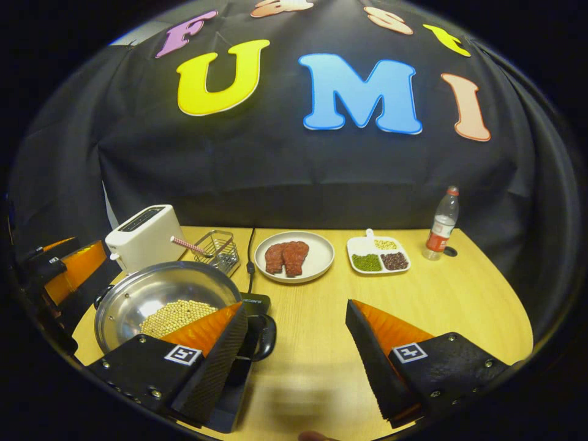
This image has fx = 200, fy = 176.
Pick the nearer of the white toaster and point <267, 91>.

The white toaster.

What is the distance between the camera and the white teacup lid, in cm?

White teacup lid not visible.

